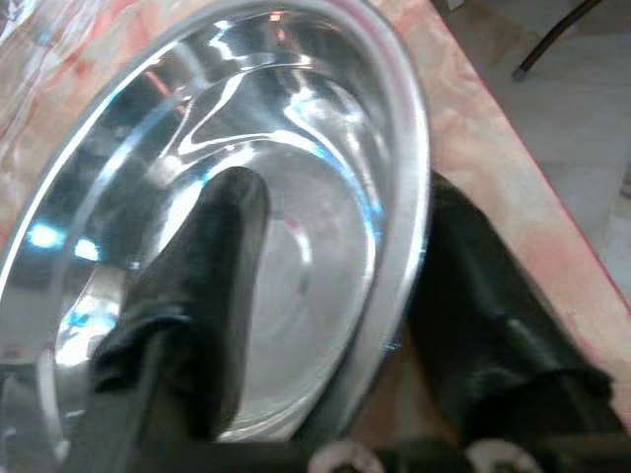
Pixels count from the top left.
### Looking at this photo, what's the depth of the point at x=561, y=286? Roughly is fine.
3 in

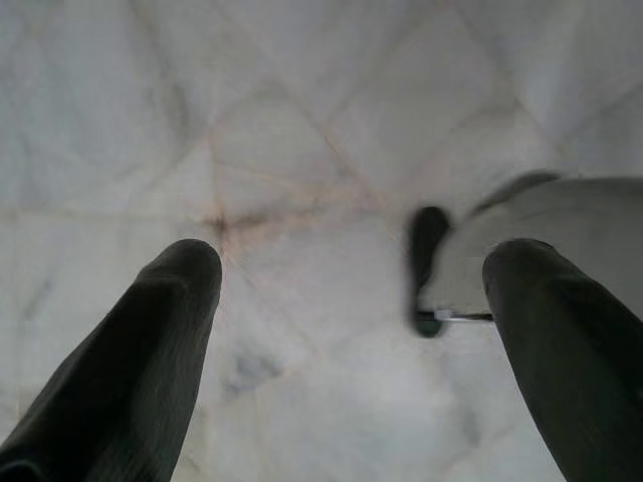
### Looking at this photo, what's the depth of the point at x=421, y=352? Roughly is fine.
24 in

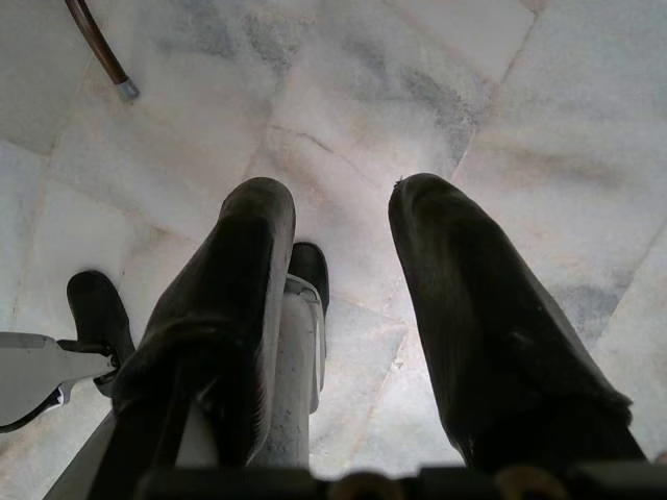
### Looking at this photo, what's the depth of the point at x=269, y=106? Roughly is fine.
24 in

